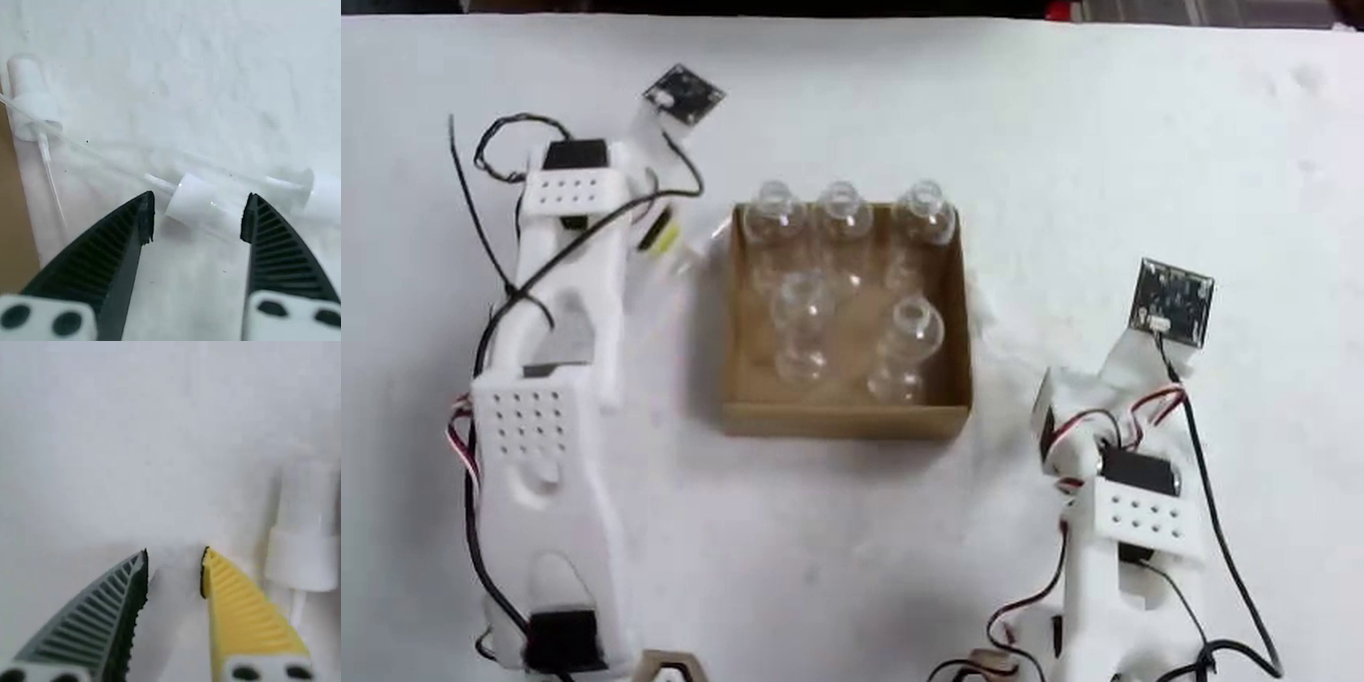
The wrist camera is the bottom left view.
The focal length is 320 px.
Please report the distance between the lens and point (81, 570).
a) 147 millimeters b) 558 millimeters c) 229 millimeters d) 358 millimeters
a)

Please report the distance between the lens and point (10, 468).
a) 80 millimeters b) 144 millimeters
b)

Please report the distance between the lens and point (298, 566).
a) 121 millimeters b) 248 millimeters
a)

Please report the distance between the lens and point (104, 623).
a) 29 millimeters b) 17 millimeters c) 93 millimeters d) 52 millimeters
c)

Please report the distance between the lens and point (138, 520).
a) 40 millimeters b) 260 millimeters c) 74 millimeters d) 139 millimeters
d)

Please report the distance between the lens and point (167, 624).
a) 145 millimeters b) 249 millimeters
a)

